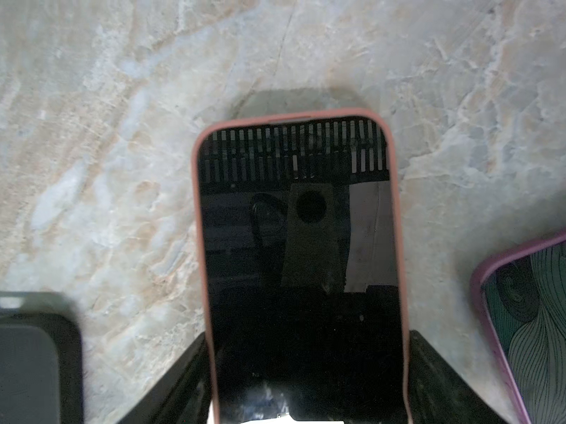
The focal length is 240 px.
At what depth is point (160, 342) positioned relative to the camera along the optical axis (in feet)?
0.370

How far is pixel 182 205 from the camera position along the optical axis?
110 mm

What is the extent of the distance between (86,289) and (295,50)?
0.136 m

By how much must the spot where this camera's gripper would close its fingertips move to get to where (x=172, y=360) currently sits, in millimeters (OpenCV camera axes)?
(-57, 12, 17)

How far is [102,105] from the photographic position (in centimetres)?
11.7

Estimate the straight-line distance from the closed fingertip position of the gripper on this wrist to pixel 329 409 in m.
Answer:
0.021

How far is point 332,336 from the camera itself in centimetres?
8.3

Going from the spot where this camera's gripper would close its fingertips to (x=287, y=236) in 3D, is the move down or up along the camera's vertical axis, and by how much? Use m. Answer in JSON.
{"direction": "up", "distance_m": 0.041}

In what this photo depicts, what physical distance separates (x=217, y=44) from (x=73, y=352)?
141 mm

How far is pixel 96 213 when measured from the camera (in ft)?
0.387

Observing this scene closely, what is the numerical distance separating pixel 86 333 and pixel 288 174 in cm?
11.5

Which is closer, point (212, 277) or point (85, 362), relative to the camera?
point (212, 277)

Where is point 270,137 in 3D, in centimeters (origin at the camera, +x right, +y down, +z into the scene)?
(-0.4, -2.6, 9.0)

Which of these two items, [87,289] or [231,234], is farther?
[87,289]

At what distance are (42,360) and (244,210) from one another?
0.362 ft

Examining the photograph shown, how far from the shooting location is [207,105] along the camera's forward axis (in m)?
0.108

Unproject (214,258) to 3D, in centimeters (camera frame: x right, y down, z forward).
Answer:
(-2.5, 1.6, 9.3)

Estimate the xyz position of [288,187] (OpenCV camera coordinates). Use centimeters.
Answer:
(0.3, -0.8, 8.9)

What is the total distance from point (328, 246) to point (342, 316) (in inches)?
0.93

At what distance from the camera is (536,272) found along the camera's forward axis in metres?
0.075

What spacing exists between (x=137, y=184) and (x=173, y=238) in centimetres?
2.8

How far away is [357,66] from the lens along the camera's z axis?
9.5 centimetres

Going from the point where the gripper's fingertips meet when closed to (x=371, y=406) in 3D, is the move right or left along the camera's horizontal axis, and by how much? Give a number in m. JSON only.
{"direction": "right", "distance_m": 0.021}

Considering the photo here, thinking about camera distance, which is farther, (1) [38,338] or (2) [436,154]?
(1) [38,338]

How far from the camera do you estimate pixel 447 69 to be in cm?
8.9
